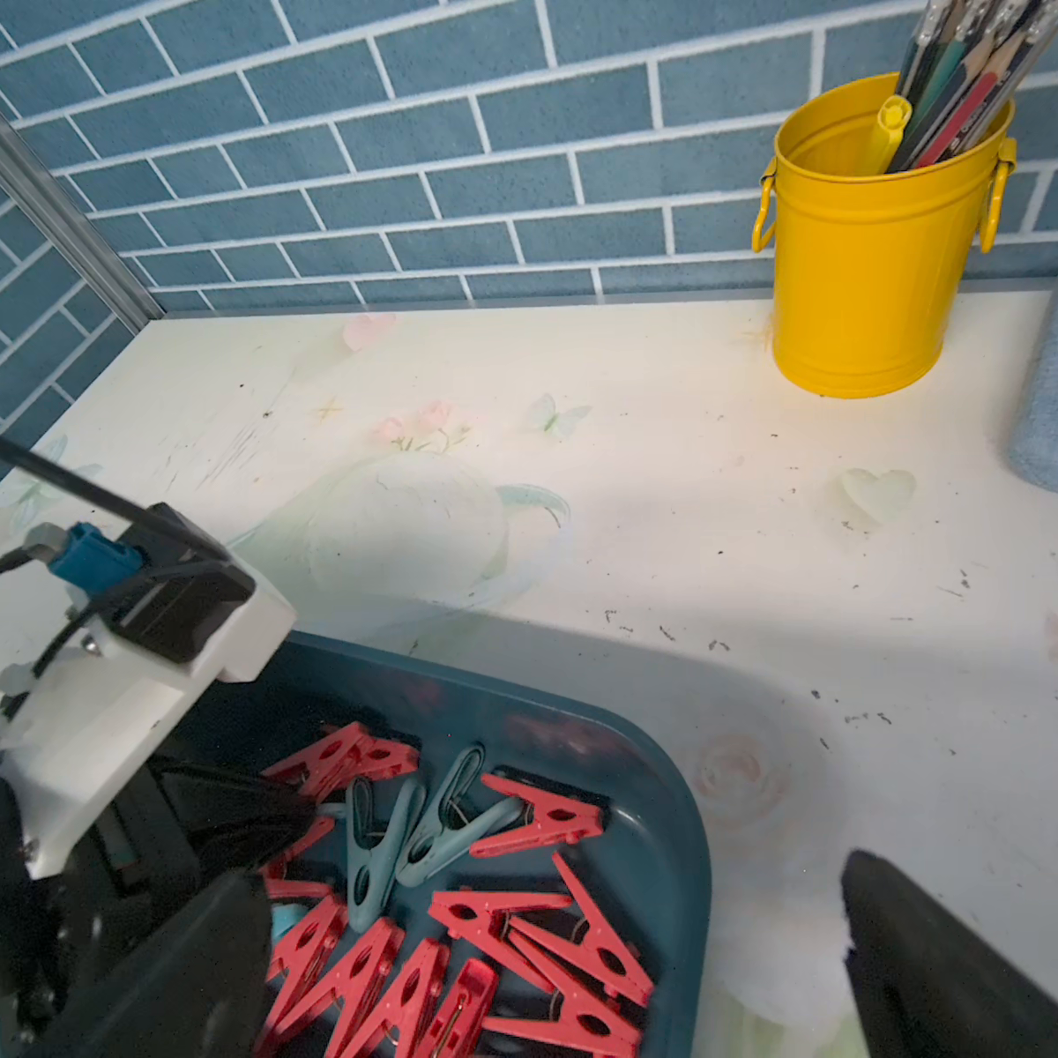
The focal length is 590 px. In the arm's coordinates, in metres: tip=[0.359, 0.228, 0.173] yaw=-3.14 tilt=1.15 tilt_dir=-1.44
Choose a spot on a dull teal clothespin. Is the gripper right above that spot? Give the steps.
Dull teal clothespin: at (439, 843)
Where the gripper would land: (657, 981)
Gap right in the picture ≈ -0.085 m
Gap up in the picture ≈ 0.045 m
Picture right, in the arm's axes = (cos(yaw), sin(yaw)) = (cos(-3.14), sin(-3.14)) = (-1.000, -0.002)
Picture up, in the arm's axes = (-sin(yaw), cos(yaw)) = (0.002, -1.000)
Move = gap right · picture right + gap up · picture up = -0.085 · (-1.000, -0.002) + 0.045 · (0.002, -1.000) = (0.085, -0.045) m
Target = tip + move = (0.359, 0.228) + (0.085, -0.045) = (0.444, 0.183) m
Length of the move = √(0.085² + (-0.045)²) = 0.096 m
Lined up (within 0.02 m)? 0.096 ≥ 0.02, so no
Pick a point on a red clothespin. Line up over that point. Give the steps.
Red clothespin: at (562, 821)
Where the gripper would land: (657, 981)
Gap right in the picture ≈ -0.032 m
Gap up in the picture ≈ 0.052 m
Picture right, in the arm's axes = (cos(yaw), sin(yaw)) = (cos(-3.14), sin(-3.14)) = (-1.000, -0.002)
Picture up, in the arm's axes = (-sin(yaw), cos(yaw)) = (0.002, -1.000)
Move = gap right · picture right + gap up · picture up = -0.032 · (-1.000, -0.002) + 0.052 · (0.002, -1.000) = (0.032, -0.052) m
Target = tip + move = (0.359, 0.228) + (0.032, -0.052) = (0.391, 0.176) m
Length of the move = √(0.032² + (-0.052)²) = 0.061 m
Lined up before the move (within 0.02 m)? 0.061 ≥ 0.02, so no
